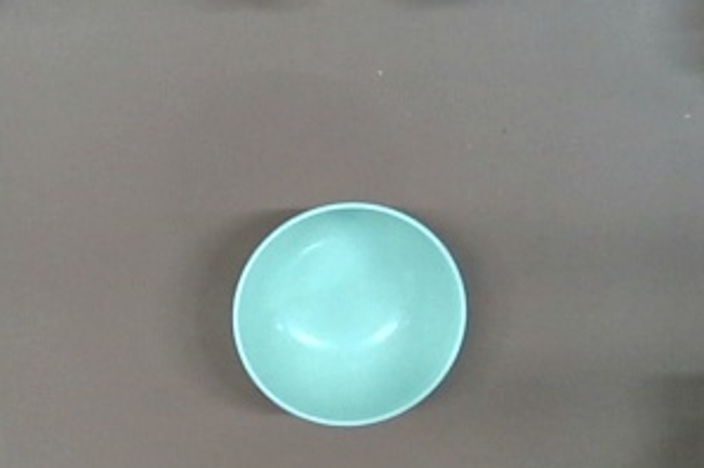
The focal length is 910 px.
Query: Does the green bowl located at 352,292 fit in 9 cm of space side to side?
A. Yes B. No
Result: B. No
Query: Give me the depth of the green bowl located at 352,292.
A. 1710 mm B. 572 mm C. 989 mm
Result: B. 572 mm
